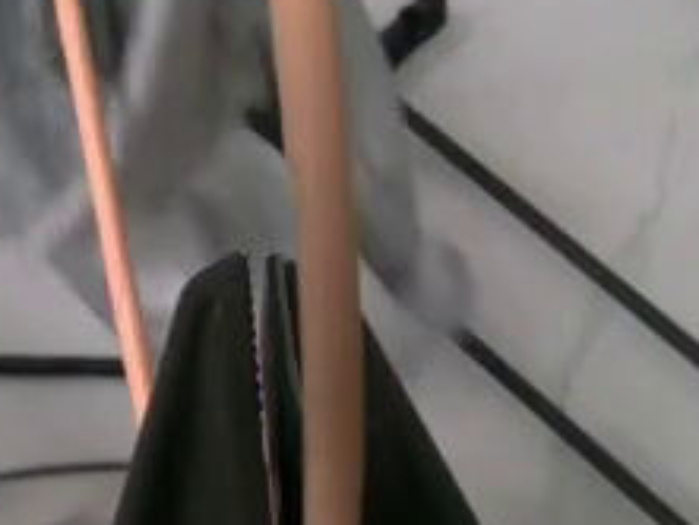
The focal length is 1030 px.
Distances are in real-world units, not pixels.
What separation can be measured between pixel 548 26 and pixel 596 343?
1.192 ft

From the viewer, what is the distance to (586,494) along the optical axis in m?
1.014

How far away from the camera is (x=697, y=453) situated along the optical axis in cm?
103.3

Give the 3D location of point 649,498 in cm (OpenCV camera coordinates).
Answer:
(27.5, 22.1, 100.4)

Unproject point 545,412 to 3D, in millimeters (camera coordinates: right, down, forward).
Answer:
(184, 146, 1030)

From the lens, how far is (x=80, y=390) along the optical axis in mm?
1028

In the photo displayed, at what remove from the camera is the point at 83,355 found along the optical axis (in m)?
1.040

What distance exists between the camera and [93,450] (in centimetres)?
100.9

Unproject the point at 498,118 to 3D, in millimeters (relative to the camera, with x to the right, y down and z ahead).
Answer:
(153, -154, 1156)

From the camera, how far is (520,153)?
1.143 meters

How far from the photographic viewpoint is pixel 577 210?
112.1 cm

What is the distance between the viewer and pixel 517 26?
1.194m

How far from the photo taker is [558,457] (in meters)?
1.025
